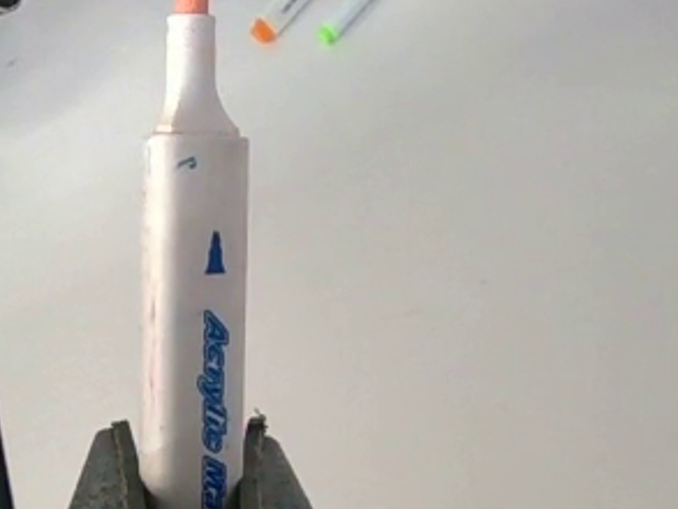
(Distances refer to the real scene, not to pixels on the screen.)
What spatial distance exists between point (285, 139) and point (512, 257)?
0.419 feet

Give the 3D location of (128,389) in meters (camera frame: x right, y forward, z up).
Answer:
(-0.096, 0.442, -0.061)

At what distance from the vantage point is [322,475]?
0.40 metres

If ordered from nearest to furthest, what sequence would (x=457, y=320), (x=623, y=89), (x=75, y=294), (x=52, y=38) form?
1. (x=457, y=320)
2. (x=623, y=89)
3. (x=75, y=294)
4. (x=52, y=38)

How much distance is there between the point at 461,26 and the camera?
1.566 feet

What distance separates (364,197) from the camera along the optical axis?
451 mm

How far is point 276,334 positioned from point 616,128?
163mm

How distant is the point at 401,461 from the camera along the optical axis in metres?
0.39

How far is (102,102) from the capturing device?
0.53m

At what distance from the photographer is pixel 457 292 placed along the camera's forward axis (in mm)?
415

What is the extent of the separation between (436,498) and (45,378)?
197 millimetres

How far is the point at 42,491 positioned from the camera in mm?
430

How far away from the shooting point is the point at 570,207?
418mm

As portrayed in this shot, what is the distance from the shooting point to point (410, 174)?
0.45m

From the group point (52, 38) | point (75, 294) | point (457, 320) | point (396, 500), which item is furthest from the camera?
point (52, 38)

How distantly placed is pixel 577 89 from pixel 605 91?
0.01 metres

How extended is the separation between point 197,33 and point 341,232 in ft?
1.10

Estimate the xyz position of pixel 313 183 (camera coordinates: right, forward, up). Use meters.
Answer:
(-0.013, 0.462, 0.031)

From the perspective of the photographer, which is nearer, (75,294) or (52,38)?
(75,294)

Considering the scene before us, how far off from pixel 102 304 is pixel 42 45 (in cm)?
18.5

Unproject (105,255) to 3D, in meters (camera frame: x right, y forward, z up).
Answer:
(-0.115, 0.481, -0.001)

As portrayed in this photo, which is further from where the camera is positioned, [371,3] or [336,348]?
[371,3]

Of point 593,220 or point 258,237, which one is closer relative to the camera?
point 593,220
